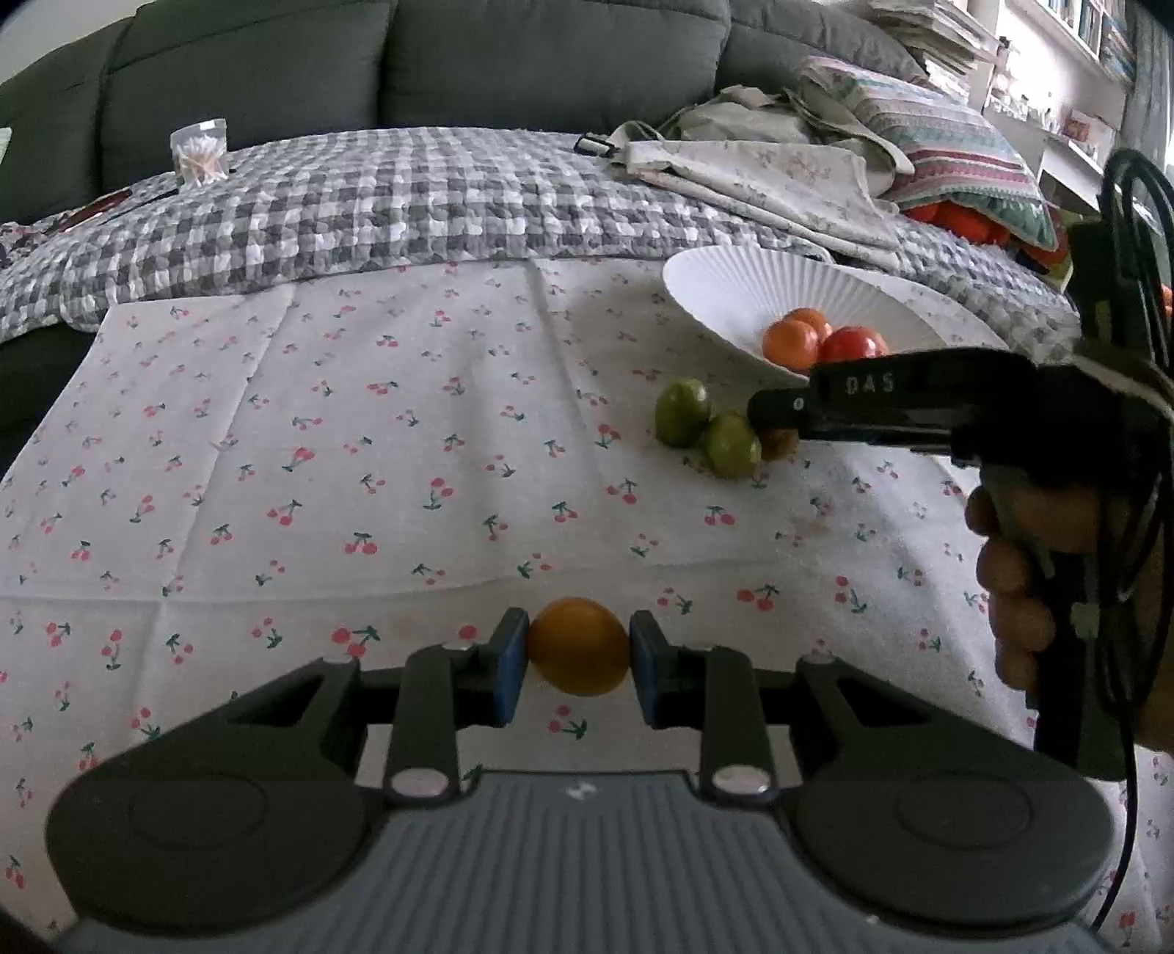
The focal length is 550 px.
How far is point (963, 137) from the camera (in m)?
0.523
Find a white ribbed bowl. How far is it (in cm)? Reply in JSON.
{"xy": [735, 289], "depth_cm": 37.3}
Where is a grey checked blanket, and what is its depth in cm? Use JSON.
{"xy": [332, 203], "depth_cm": 37.8}
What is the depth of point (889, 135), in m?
0.552
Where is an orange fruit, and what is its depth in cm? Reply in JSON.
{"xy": [577, 641], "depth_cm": 14.0}
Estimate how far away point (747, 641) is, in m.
0.192
